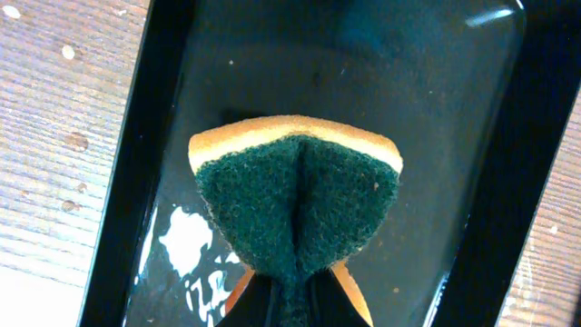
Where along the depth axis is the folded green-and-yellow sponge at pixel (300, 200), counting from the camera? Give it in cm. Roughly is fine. 8
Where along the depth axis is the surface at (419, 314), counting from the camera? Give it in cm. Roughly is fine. 18
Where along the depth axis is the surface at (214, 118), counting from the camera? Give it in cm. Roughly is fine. 15
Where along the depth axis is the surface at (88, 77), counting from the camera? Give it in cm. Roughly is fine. 14
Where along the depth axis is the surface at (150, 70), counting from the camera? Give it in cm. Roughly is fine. 11
